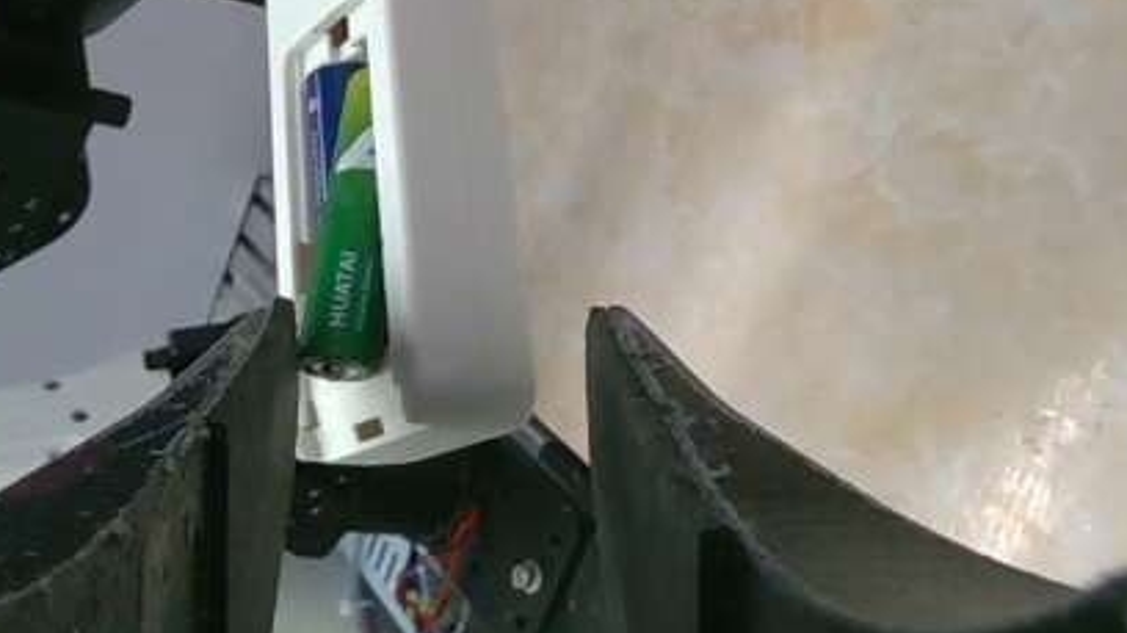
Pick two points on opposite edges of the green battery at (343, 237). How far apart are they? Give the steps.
Physical span: about 4.0 cm
Endpoints: (343, 98), (343, 377)
Span in pixels = 377 - 98 = 279 px
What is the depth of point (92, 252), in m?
0.780
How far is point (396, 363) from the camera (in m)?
0.153
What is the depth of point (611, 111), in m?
0.544
